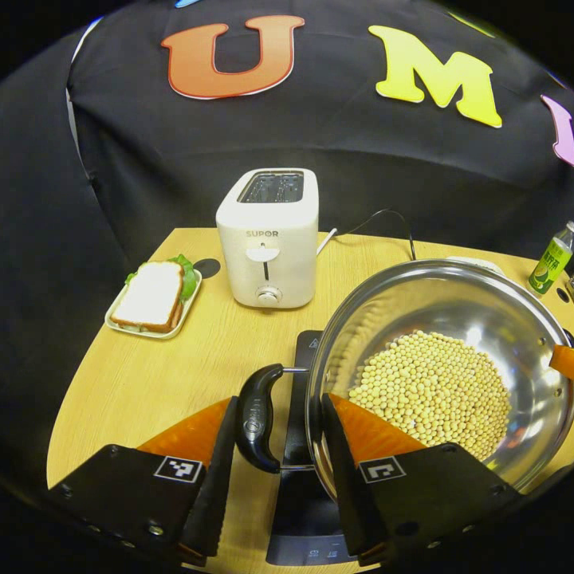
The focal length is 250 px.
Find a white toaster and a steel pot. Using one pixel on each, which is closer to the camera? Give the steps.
White toaster: pixel (266, 239), depth ≈ 25.5 cm
Steel pot: pixel (482, 302), depth ≈ 21.3 cm
Compare the depths: 21.3 < 25.5
Closer: steel pot
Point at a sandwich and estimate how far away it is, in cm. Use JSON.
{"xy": [153, 296], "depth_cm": 30.9}
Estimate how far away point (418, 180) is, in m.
0.48
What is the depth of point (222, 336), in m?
0.31
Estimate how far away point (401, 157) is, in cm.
44.2
